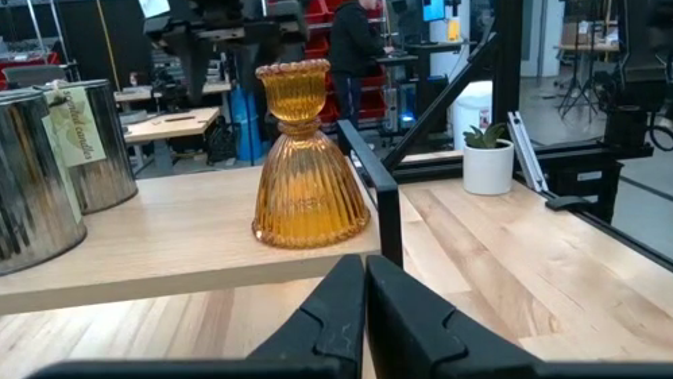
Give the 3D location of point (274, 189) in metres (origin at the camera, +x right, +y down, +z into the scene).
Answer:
(-0.033, 0.000, 0.232)

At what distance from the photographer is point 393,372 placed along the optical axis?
0.076 m

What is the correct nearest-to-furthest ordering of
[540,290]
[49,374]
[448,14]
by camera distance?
[49,374] → [540,290] → [448,14]

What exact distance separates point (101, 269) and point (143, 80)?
145.37 inches

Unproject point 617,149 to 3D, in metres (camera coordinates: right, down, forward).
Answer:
(0.481, -0.069, 0.759)

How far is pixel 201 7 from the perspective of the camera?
1.503 ft

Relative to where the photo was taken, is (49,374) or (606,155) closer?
(49,374)

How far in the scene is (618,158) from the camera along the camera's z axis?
762mm

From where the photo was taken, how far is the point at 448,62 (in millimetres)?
3700

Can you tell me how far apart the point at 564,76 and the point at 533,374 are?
4.294m

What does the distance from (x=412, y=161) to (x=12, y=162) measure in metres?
0.662

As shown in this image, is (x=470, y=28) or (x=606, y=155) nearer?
(x=606, y=155)

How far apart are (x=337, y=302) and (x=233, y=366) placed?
0.042 m

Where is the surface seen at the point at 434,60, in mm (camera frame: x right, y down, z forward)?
(815, -1074, 3679)

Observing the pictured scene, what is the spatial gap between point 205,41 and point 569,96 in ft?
11.817

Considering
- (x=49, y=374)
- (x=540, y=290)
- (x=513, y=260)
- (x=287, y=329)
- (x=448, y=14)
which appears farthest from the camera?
(x=448, y=14)

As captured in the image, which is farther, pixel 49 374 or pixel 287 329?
pixel 287 329

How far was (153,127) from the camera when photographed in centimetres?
237.8

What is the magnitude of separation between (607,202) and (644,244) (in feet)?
1.052

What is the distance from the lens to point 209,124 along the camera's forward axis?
95.60 inches

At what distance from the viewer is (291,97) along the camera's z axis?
0.224 m

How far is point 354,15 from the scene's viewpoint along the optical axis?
3.010m

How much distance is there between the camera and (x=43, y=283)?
21.0 cm
